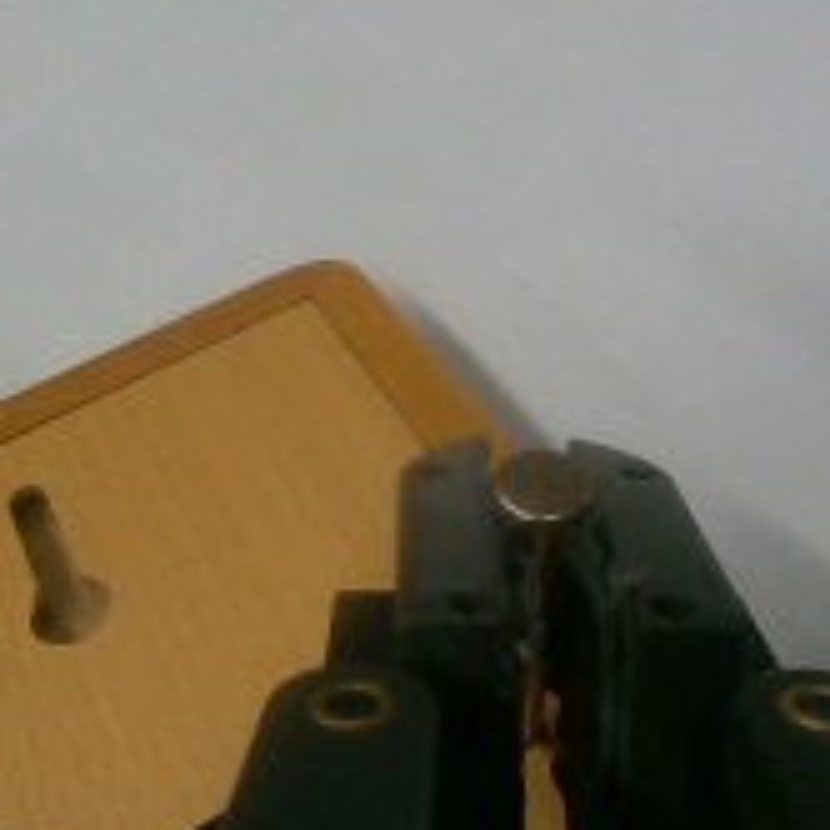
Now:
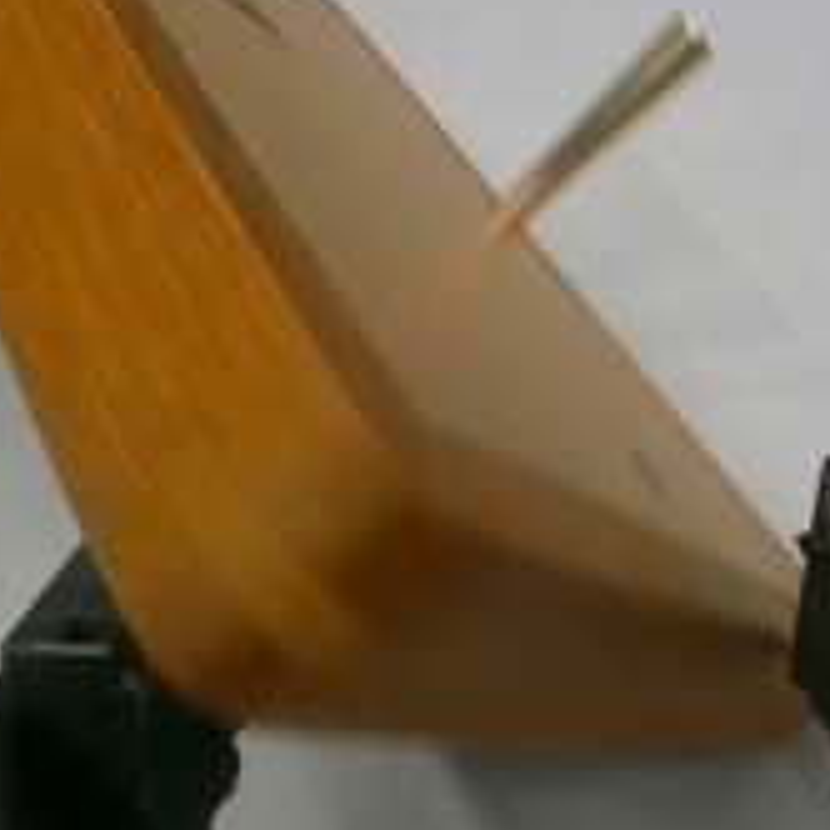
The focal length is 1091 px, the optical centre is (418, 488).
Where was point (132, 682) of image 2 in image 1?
on the gripper
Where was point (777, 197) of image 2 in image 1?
out of view
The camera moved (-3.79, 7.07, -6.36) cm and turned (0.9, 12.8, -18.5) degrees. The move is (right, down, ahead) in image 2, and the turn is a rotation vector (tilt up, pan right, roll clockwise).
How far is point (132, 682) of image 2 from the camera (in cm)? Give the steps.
In image 1: it moves with the camera, so can't triangulate
Estimated depth ≈ 7.0 cm
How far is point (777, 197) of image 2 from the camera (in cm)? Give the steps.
In image 1: out of view, so can't triangulate
Estimated depth ≈ 22.1 cm
